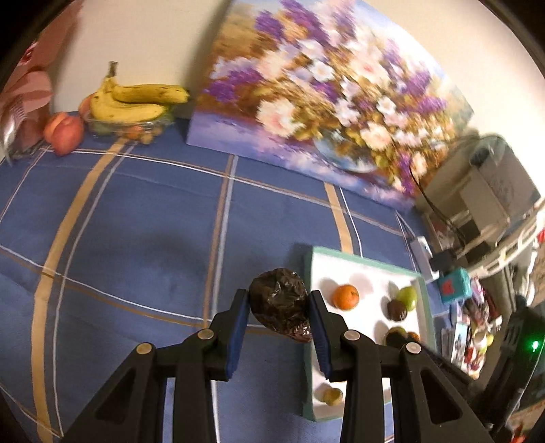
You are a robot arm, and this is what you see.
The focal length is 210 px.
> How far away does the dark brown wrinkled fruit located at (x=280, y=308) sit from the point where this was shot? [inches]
about 4.2 in
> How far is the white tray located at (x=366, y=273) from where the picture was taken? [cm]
about 33.3 cm
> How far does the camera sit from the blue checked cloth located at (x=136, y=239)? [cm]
about 21.7 cm
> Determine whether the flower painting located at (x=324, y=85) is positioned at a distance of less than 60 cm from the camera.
yes
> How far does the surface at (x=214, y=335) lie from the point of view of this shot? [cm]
about 7.4 cm
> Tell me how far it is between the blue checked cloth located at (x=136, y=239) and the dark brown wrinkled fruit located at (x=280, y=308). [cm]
about 20.9 cm
